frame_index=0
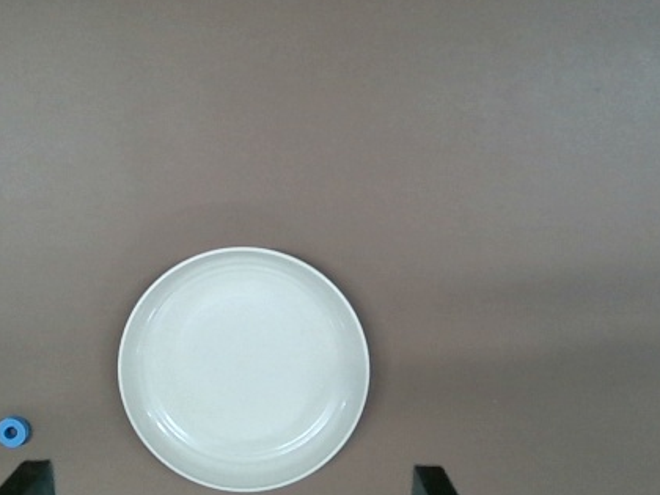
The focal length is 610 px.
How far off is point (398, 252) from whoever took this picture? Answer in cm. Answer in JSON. {"answer_cm": 49.9}
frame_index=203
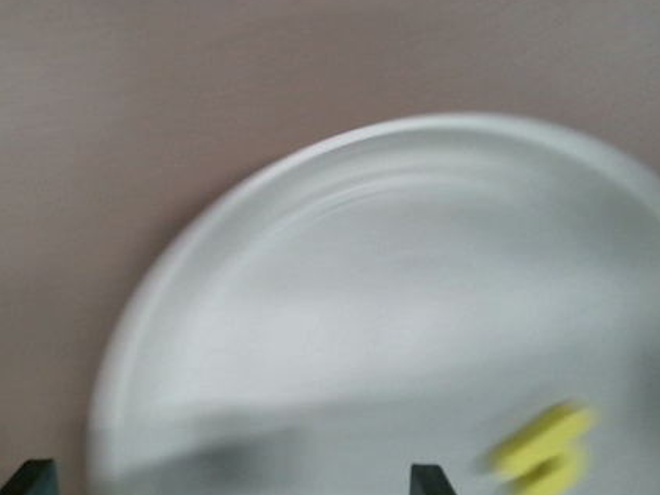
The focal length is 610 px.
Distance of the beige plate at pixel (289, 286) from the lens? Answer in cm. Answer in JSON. {"answer_cm": 18.8}
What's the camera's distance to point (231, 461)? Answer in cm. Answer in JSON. {"answer_cm": 19.3}
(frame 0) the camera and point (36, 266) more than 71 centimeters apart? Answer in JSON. {"answer": false}
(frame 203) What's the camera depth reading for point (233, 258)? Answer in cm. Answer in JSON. {"answer_cm": 17.8}
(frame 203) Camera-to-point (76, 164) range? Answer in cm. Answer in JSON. {"answer_cm": 17.8}
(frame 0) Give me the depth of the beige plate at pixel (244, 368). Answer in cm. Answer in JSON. {"answer_cm": 49.3}
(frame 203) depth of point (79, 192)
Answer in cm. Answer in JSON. {"answer_cm": 18.0}
